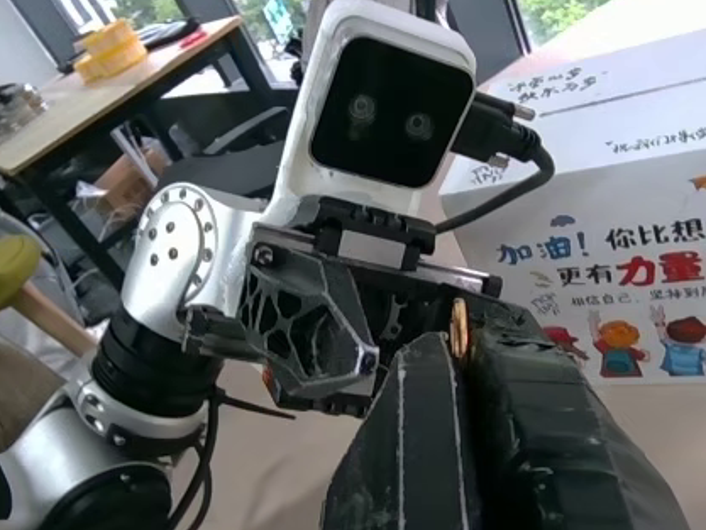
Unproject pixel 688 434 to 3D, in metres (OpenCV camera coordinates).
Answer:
(0.168, 0.085, 0.319)

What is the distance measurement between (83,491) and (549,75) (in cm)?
31.4

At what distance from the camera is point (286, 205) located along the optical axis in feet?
0.674

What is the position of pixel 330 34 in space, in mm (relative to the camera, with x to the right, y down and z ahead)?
(-5, -61, 182)

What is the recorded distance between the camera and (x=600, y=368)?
0.350 m

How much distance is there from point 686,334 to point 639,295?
1.29 inches

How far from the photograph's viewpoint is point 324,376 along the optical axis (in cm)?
14.1

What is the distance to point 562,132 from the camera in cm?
31.4

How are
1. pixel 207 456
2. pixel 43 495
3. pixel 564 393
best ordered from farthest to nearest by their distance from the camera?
pixel 207 456 → pixel 43 495 → pixel 564 393

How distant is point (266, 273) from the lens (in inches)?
7.06

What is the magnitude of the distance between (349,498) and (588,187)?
9.96 inches

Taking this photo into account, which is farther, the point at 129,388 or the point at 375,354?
the point at 129,388

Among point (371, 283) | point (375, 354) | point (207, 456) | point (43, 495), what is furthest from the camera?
point (207, 456)

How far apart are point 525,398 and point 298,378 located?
0.094 meters

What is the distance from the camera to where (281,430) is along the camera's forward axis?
44.7 cm

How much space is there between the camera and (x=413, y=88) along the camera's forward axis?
186 mm

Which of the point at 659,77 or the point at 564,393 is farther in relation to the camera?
the point at 659,77

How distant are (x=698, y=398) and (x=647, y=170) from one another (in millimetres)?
135

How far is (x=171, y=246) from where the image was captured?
28.5 cm

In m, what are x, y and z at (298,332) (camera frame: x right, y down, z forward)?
(-0.012, 0.016, 0.158)

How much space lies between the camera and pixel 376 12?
183 mm

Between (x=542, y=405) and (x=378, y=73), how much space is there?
0.134 m

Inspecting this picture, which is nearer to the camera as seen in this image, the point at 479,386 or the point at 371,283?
the point at 479,386
